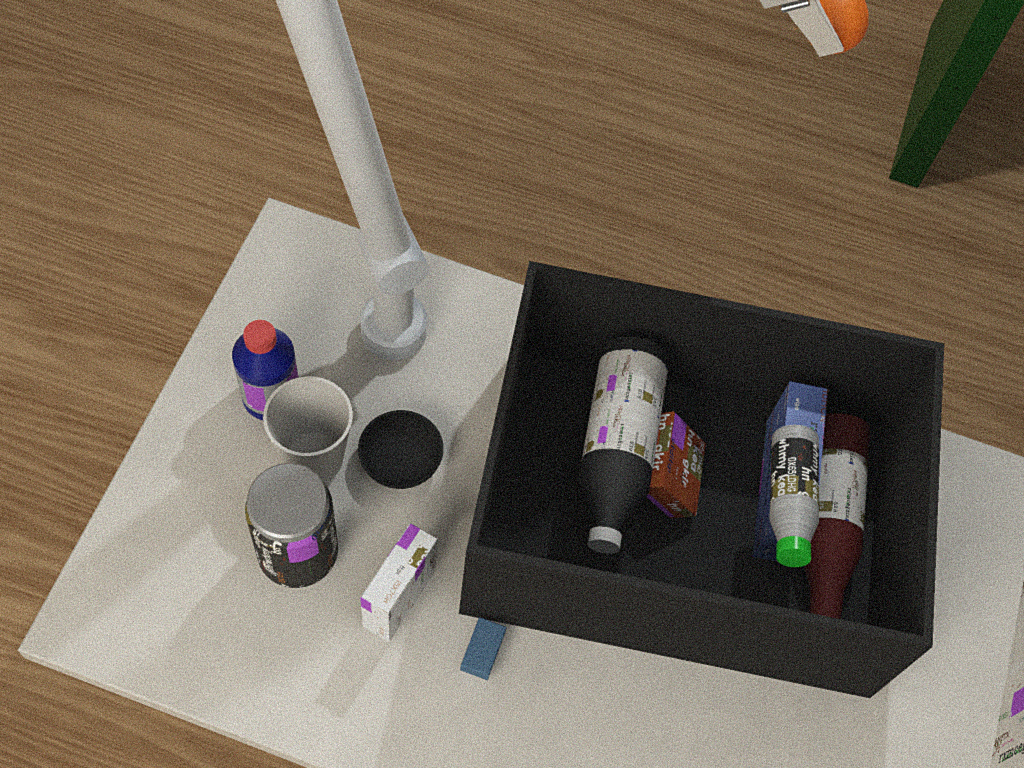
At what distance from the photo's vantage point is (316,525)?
1.17m

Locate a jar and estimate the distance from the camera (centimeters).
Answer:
(292,525), 116.5 centimeters

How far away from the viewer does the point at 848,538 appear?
4.180 feet

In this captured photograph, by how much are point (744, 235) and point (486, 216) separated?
461 millimetres

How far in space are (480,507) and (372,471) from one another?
0.21 m

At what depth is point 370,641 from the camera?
1.26 meters

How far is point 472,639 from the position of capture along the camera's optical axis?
4.083ft

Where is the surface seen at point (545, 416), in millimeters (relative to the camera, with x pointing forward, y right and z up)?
(1377, 35, -34)

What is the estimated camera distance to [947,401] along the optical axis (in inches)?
88.18

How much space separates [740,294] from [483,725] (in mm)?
1253

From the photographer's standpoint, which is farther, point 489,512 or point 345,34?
point 489,512

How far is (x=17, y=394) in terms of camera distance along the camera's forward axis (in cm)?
212.3

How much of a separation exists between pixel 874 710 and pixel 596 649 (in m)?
0.27

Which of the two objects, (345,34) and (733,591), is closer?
(345,34)

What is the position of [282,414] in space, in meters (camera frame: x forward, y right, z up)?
(1.294, -0.223, -0.030)

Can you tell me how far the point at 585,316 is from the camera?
131.9 cm

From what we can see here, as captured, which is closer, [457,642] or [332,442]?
[457,642]

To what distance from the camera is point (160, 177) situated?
2335mm
